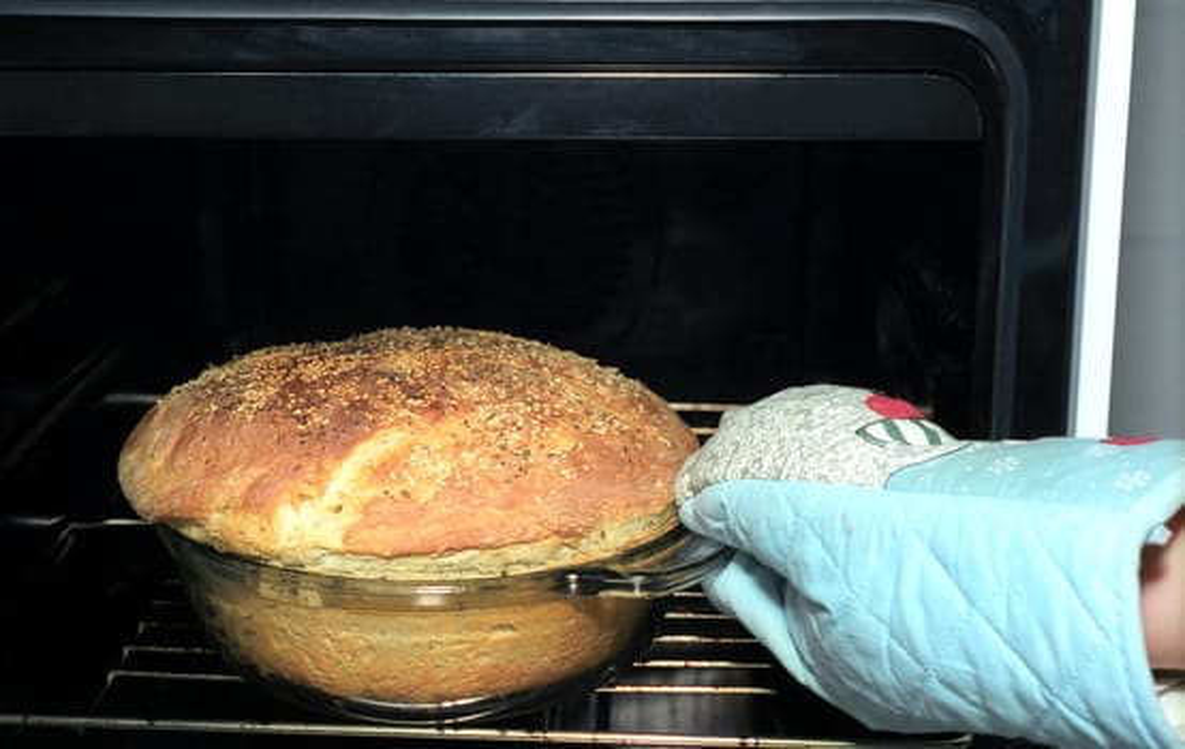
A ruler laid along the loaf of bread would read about 24.4 centimeters.
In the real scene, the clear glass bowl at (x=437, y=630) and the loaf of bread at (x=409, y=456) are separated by 7.5 centimeters, point to point.
